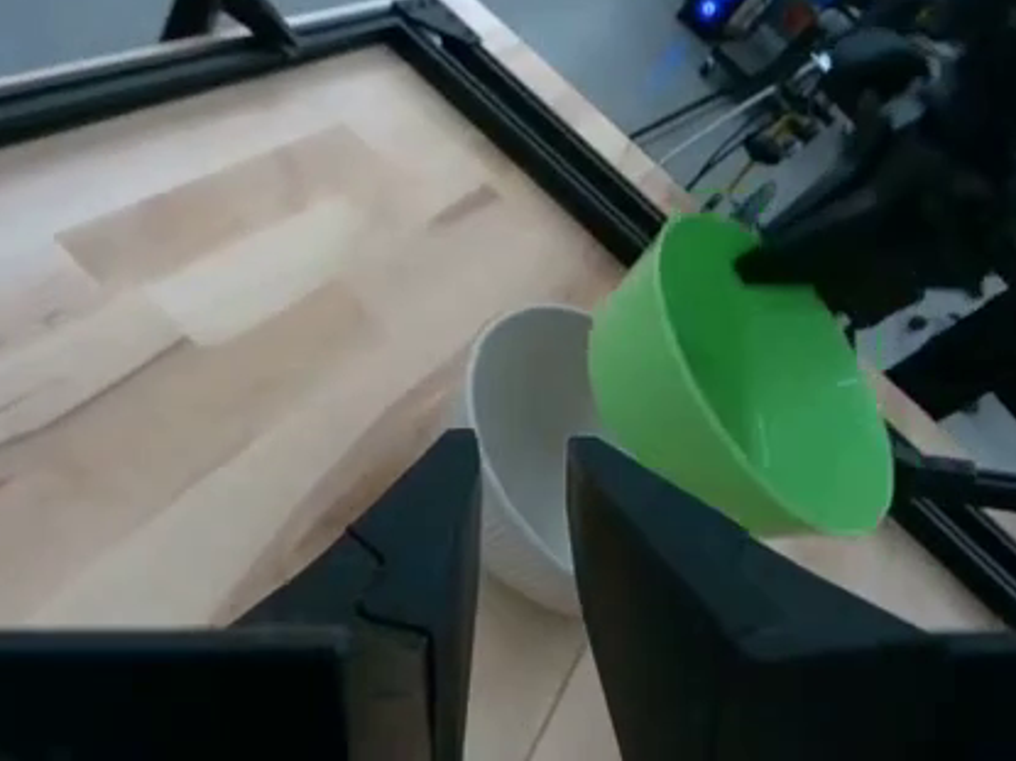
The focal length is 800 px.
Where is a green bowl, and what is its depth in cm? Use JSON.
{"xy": [730, 392], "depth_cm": 31.5}
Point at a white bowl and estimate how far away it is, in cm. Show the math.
Location: (530, 409)
Edges: (531, 309), (531, 598)
Size in the image = 598 - 309 = 289 px
True size ≈ 13.2 cm
Depth = focal length * true size / size in the image = 800 * 13.2 / 289 = 36.5 cm
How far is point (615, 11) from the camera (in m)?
3.65
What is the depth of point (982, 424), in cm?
81.3
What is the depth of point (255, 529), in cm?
32.3
